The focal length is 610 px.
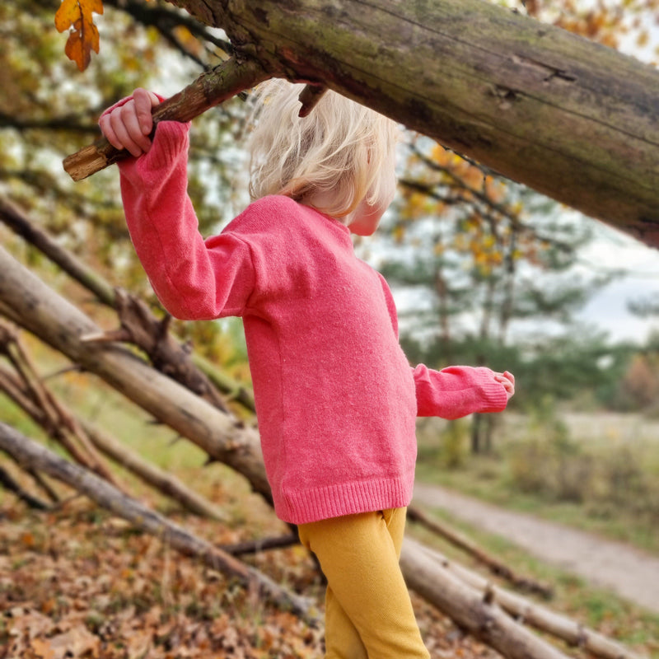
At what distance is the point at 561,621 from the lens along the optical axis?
12.7 ft

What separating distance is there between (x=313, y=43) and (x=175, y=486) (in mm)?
4572

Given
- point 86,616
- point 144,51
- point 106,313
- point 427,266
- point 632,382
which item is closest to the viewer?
point 86,616

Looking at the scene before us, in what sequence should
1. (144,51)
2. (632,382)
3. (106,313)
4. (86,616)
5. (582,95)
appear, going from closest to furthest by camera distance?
(582,95)
(86,616)
(144,51)
(106,313)
(632,382)

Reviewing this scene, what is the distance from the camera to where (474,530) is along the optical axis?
1009cm

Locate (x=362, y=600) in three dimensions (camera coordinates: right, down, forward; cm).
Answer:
(9, 72, 162)

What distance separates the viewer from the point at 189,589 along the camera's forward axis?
330 cm

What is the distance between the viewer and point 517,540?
962 centimetres

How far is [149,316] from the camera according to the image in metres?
3.20

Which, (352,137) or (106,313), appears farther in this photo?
(106,313)

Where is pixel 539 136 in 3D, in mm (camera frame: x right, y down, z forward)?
(328, -302, 956)

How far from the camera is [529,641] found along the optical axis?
3.13m

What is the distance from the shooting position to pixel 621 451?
11688mm

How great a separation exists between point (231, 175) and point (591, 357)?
14.2m

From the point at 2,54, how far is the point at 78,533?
5.83m

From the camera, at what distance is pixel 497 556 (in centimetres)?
841

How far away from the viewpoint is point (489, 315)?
63.3 ft

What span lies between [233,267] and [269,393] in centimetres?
38

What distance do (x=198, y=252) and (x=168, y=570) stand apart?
2592 millimetres

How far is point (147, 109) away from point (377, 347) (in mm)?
829

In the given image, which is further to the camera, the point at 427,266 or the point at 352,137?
the point at 427,266

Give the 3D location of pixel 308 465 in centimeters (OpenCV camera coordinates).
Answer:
(-5, 35, 157)

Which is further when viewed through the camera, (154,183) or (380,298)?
(380,298)
